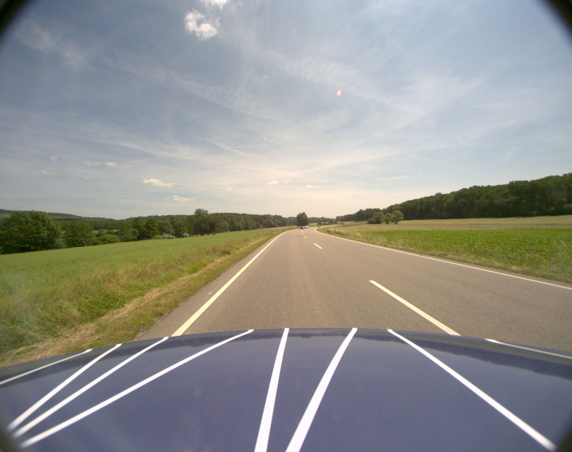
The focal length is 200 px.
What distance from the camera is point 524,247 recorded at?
16607 millimetres

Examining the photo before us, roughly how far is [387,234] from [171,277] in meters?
40.7

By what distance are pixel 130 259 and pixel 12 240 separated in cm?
10083

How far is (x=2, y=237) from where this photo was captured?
67.7 metres

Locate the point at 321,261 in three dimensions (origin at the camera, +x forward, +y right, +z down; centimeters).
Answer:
(917, 155, 153)

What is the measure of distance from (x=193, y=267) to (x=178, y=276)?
0.91 metres

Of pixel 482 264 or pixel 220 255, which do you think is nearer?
pixel 482 264

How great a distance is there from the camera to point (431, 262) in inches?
335

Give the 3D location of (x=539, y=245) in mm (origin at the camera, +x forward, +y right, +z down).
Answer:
(18069, 22714, 1583)

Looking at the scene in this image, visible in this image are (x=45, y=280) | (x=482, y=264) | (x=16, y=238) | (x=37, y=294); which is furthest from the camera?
(x=16, y=238)

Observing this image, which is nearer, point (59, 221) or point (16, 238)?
point (16, 238)

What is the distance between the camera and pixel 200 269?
30.2 feet

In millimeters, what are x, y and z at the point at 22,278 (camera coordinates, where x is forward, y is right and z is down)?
(8712, -11465, 2177)

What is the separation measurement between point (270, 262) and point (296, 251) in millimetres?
4203

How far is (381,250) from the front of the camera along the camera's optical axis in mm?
12729

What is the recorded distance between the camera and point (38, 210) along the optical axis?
7601 centimetres

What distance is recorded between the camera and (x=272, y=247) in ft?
50.8

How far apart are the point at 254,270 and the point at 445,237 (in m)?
32.6

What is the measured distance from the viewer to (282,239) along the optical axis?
958 inches

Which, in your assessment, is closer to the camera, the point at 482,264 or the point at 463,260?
the point at 482,264

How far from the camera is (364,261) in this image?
9110 mm

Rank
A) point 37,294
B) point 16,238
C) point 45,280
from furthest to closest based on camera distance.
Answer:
point 16,238
point 45,280
point 37,294

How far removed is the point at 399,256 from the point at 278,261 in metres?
6.21
